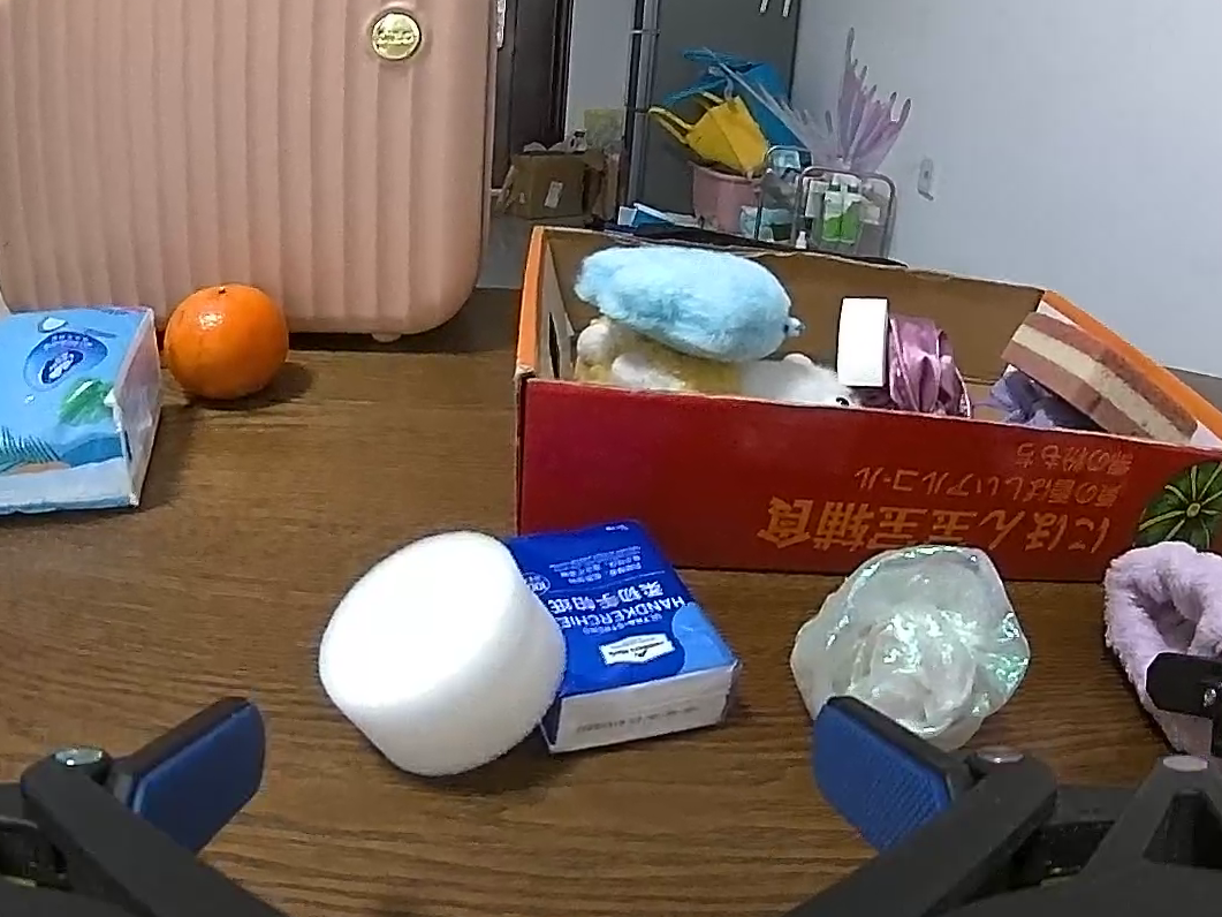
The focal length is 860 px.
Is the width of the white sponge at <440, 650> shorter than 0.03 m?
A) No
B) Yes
A
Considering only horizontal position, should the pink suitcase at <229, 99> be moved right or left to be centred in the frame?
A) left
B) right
B
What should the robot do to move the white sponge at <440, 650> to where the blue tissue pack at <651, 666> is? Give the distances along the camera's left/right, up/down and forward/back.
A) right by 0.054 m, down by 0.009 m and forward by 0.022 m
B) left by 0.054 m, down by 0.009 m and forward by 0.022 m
A
